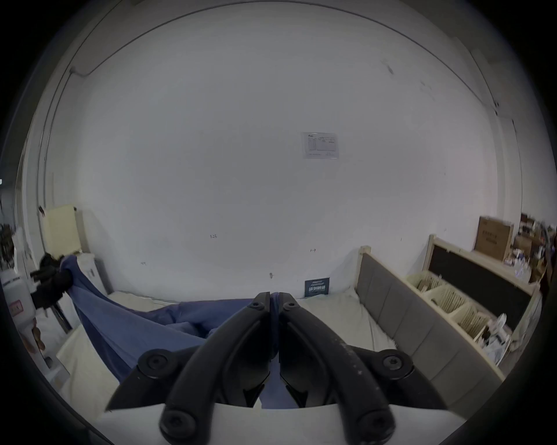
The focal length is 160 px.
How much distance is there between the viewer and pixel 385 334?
0.57 m

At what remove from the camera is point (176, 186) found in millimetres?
862

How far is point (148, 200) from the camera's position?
2.825 ft

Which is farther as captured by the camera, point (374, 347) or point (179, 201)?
point (179, 201)

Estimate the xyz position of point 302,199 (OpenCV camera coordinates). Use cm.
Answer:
(13.8, -13.6, 93.5)

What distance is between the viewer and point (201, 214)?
910mm

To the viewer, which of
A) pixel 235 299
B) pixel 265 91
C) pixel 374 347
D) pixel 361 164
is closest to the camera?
pixel 374 347

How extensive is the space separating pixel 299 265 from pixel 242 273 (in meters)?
0.37

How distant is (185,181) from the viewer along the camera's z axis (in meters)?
0.86

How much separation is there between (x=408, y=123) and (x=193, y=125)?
1.53 m

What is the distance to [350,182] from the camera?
0.93m

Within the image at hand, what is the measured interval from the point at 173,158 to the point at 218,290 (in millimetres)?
911

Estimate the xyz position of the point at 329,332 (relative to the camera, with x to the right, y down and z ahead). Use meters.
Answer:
(0.023, 0.050, 0.062)

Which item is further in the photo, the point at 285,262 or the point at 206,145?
the point at 285,262

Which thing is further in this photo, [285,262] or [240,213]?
[285,262]

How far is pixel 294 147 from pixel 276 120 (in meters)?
0.20

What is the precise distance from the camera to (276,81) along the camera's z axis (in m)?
0.76

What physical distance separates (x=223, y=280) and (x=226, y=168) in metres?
0.70

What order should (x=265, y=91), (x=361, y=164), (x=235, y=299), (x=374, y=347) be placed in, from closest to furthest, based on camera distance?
(x=374, y=347), (x=265, y=91), (x=361, y=164), (x=235, y=299)

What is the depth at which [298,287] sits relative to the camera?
105.1cm

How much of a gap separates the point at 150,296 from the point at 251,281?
831 mm

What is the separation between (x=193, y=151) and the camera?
2.714ft

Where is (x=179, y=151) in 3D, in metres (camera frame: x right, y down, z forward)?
(-0.596, -0.433, 0.818)
